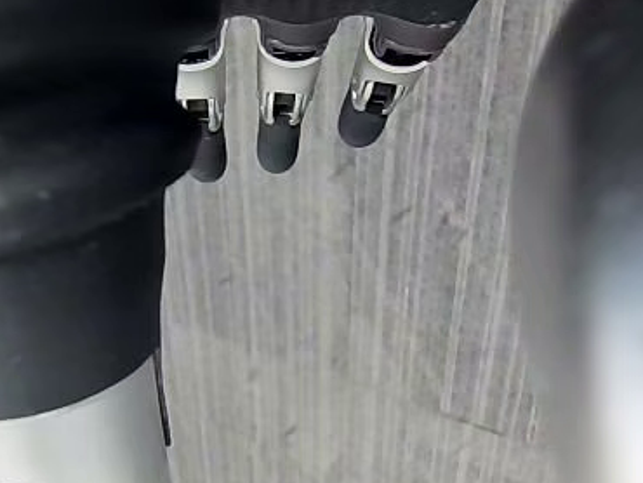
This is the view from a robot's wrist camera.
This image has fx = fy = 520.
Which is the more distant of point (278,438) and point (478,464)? Point (278,438).
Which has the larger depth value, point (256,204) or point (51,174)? Point (256,204).
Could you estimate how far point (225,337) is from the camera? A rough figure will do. 983 mm.
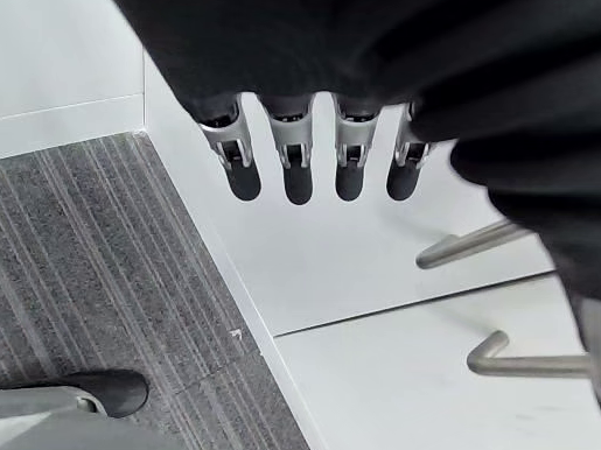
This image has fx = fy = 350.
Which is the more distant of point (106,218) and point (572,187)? Point (106,218).
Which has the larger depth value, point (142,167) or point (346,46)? Point (142,167).
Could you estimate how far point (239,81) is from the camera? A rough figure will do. 84 mm.
